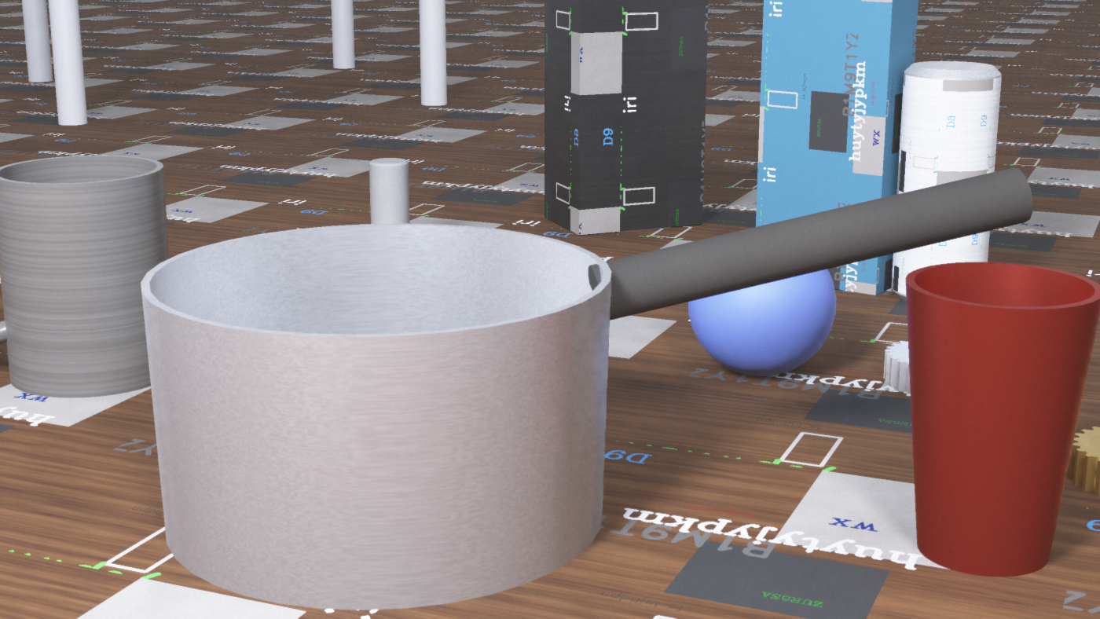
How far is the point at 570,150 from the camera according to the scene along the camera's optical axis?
1068 millimetres

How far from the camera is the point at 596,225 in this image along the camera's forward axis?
3.514 feet

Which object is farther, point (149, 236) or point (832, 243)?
point (149, 236)

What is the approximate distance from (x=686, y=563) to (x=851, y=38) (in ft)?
1.410

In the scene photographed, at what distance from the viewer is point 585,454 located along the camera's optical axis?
0.554m

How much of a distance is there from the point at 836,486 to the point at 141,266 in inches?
13.27

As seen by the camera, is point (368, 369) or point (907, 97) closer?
point (368, 369)

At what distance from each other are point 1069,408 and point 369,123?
1121mm

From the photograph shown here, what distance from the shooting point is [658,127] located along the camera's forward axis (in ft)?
3.511

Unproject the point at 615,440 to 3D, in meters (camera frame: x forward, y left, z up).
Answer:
(0.677, -0.028, -0.057)

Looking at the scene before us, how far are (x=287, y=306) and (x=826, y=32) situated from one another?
39.7cm

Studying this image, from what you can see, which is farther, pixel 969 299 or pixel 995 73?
pixel 995 73

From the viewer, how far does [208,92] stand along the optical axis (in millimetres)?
1804

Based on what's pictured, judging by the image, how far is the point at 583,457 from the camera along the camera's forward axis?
55.2 cm

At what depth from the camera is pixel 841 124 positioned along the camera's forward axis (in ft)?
2.957

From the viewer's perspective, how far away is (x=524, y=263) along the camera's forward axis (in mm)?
637

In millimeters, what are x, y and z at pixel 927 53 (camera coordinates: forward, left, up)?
(2223, -536, 364)
